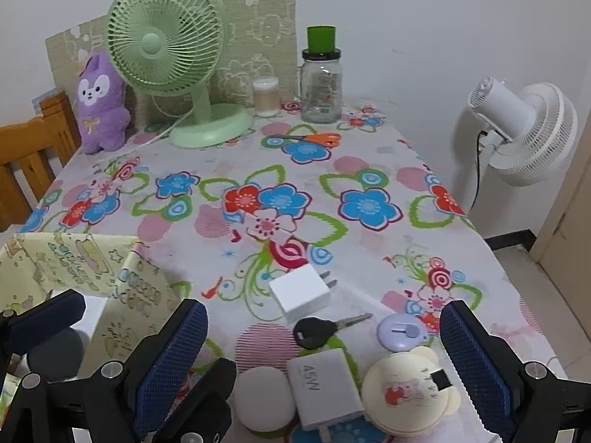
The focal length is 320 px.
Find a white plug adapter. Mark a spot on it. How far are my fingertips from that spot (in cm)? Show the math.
Where the fingertips would meet: at (325, 305), depth: about 12.9 cm
White plug adapter: at (301, 291), depth: about 27.7 cm
Ahead = object depth - fingertip depth = 27.7 - 12.9 = 14.8 cm
Right of the fingertips: about -2.0 cm
Down from the fingertips: about 2.9 cm
Distance = sqrt(ahead^2 + right^2 + down^2) = sqrt(14.8^2 + (-2.0)^2 + 2.9^2) = 15.2 cm
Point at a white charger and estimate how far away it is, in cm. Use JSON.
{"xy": [329, 390], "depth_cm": 20.6}
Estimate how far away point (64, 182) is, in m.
0.470
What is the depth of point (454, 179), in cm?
94.2
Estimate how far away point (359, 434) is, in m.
0.200
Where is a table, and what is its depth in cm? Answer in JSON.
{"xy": [377, 152], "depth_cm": 51.0}
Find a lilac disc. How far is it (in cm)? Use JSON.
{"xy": [401, 332], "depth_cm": 25.8}
